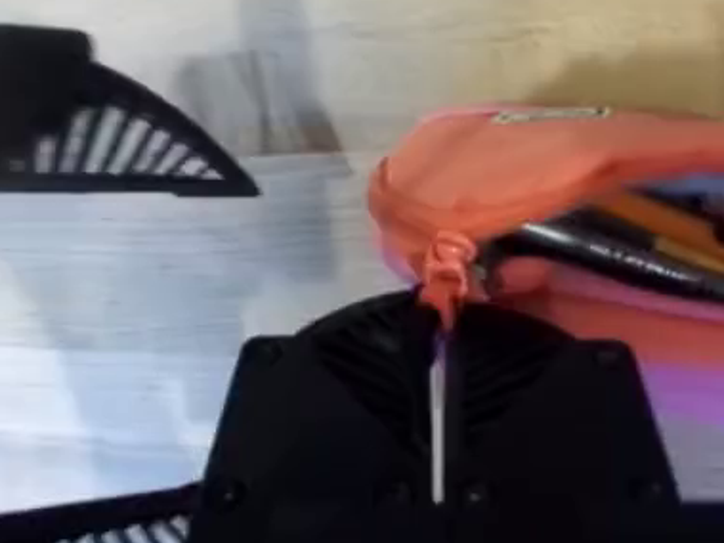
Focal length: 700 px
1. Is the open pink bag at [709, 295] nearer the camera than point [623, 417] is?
No
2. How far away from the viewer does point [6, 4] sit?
34.8 cm
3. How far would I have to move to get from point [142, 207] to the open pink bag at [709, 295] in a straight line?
24.9 cm
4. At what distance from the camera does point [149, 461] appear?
35.8 cm
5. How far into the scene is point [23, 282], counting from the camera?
37.0 cm
